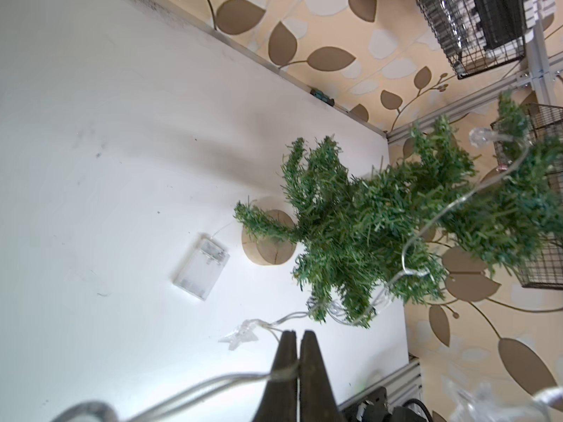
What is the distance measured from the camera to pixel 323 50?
21.28 inches

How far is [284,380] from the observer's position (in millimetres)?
68

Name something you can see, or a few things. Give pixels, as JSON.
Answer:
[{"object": "string lights", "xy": [409, 243]}]

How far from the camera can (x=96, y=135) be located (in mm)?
343

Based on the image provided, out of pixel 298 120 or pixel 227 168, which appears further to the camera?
pixel 298 120

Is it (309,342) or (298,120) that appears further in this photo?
(298,120)

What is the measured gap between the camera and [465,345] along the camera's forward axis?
64.1cm

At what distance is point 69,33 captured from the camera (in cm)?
34.5

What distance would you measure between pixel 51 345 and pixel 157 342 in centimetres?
10.8

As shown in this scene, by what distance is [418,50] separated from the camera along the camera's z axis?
1.741ft

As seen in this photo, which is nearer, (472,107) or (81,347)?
(81,347)

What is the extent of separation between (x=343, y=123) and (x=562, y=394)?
802 mm

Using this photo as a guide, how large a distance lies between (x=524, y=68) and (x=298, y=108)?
59.0cm

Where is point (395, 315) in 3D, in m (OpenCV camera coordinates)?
(0.346, 0.297, 0.690)

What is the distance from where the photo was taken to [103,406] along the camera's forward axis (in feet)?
0.99

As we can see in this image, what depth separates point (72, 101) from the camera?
0.34 metres

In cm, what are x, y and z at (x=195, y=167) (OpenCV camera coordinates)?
(-14.5, -6.9, 41.4)

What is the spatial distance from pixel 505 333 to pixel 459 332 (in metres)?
0.11
